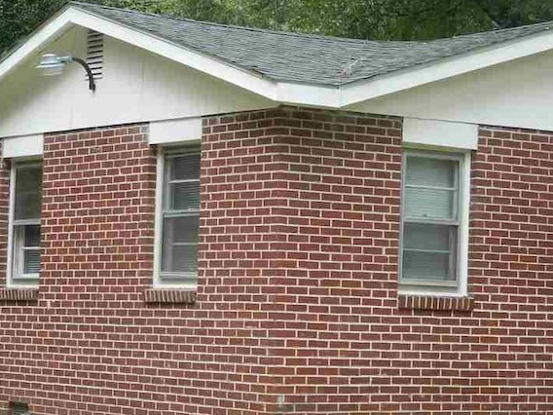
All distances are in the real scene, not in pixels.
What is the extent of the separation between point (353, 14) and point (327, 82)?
1477 centimetres

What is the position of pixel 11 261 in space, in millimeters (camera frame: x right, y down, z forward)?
(-3033, 618, 16140)

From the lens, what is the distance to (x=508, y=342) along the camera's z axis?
44.9ft

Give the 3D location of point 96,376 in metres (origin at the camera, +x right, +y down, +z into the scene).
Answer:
(-1.84, 1.73, 14.49)

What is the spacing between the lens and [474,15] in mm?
26555

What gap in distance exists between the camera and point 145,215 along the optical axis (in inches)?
553

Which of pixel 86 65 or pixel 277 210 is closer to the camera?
pixel 277 210

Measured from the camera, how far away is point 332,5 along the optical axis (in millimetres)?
27226

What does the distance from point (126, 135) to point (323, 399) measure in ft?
11.7

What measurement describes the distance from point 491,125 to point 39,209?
533cm

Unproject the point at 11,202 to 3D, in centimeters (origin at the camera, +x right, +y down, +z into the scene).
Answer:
(-304, -6, 1616)

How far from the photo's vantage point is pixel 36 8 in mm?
28677

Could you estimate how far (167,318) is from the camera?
44.9 feet

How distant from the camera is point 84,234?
1482 centimetres

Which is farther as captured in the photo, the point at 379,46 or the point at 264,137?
the point at 379,46

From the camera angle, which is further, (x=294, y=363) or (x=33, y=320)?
(x=33, y=320)

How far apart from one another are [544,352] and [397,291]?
181 cm

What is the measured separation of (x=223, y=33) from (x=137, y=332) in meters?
3.25

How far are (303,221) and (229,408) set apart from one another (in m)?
1.83

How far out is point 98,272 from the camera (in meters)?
14.6

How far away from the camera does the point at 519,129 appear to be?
13771 mm
